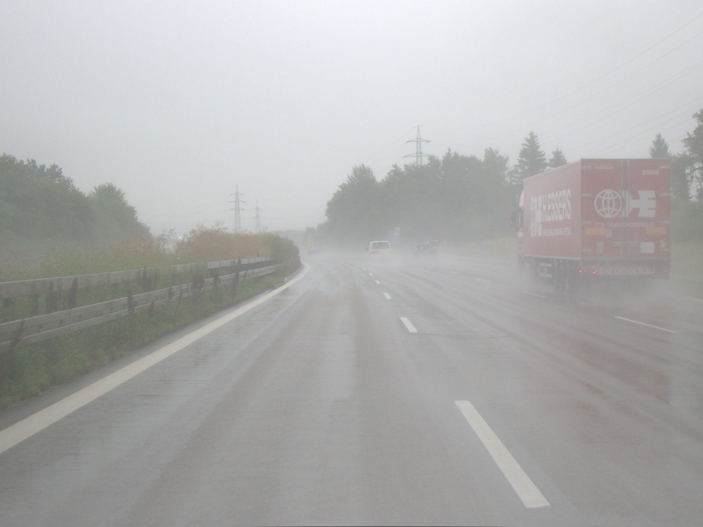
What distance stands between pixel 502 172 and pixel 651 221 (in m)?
4.41

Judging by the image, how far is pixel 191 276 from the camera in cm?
3293

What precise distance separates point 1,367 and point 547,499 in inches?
290

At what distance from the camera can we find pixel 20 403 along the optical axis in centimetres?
1439

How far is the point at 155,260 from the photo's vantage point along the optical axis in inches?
1204

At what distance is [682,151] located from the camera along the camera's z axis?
4227 centimetres

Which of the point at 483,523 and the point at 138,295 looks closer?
the point at 483,523

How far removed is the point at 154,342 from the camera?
77.5 feet

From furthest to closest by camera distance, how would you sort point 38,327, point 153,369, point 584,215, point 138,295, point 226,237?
point 226,237, point 584,215, point 138,295, point 153,369, point 38,327

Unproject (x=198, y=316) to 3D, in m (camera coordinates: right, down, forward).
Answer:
(-3.13, 1.08, 30.87)

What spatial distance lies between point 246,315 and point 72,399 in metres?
18.2

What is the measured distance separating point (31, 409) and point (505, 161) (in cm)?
2938

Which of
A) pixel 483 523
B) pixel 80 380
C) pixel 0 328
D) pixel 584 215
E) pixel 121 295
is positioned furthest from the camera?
pixel 584 215

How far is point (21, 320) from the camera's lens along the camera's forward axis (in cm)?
1664

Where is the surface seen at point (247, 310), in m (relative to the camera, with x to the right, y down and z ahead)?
(-2.49, 1.12, 36.03)

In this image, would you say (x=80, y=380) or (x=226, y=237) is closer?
(x=80, y=380)

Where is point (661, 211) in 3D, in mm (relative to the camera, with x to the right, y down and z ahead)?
(8731, -1465, 42278)

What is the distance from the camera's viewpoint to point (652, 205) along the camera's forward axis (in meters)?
42.4

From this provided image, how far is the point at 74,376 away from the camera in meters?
16.9

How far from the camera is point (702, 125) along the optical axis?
42.0 metres

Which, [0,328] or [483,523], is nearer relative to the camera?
[483,523]

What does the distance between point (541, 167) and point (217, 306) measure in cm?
1248

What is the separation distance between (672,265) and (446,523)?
3504cm
